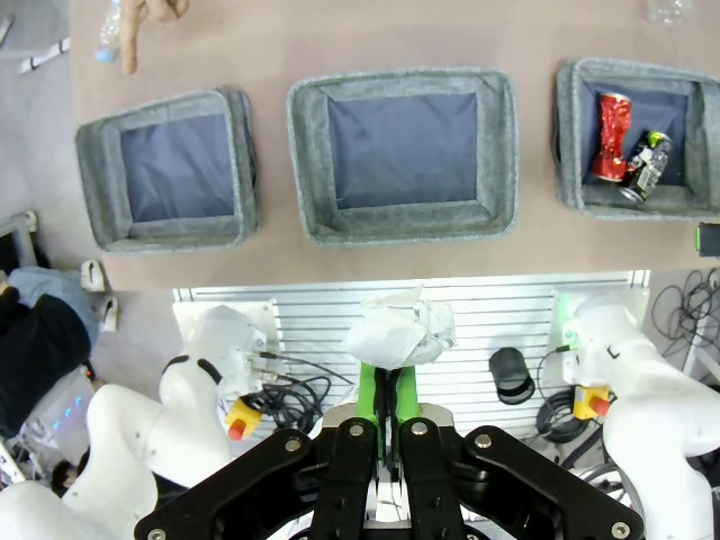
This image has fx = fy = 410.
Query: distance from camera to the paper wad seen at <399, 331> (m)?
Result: The depth is 0.130 m.
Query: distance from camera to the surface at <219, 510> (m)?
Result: The depth is 0.083 m.
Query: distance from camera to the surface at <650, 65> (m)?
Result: The depth is 0.407 m.
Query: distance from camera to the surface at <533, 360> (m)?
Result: The depth is 0.850 m.
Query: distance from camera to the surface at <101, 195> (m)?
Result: The depth is 0.581 m.
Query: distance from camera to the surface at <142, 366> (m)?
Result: The depth is 1.822 m.
